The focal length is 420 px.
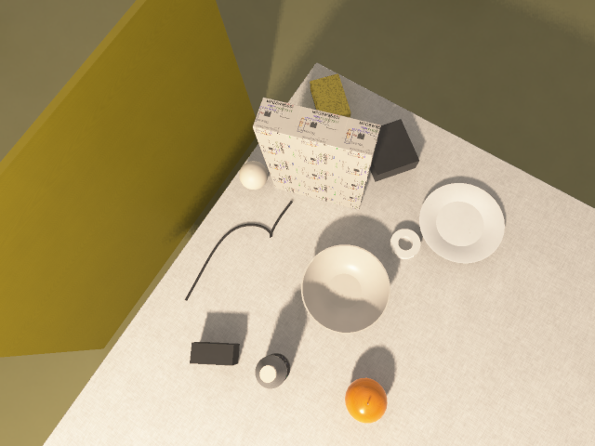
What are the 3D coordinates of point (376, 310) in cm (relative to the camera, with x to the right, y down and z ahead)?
(16.5, 18.5, 88.3)

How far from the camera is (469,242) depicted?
36.82 inches

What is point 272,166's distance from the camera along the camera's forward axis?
2.836 feet

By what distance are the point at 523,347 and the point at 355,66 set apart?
1.433 metres

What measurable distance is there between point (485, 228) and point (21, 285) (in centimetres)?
114.0

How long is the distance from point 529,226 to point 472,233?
0.127 metres

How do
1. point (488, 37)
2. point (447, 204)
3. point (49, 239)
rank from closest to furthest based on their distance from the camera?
point (447, 204) → point (49, 239) → point (488, 37)

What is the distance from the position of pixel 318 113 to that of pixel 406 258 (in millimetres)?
409

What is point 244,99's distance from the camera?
1572 millimetres

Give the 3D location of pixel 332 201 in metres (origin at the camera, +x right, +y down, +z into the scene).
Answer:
(0.080, -0.050, 0.970)

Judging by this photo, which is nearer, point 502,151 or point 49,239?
point 49,239

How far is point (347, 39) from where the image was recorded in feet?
6.392

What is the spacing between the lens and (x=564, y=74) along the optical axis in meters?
1.826

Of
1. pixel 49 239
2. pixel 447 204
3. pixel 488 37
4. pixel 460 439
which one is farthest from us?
pixel 488 37

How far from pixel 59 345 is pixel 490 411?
4.212 ft

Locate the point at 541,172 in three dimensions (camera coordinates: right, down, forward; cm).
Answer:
(100.3, -20.8, 172.7)

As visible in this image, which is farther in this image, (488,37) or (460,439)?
(488,37)

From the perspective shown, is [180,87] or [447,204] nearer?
[447,204]

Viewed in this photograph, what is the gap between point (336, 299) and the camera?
3.037ft

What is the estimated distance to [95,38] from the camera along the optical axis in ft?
6.729

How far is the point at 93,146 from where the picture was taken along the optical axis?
3.360 feet

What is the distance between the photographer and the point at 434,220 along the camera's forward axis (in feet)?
3.123

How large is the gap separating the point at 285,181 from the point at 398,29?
4.529ft
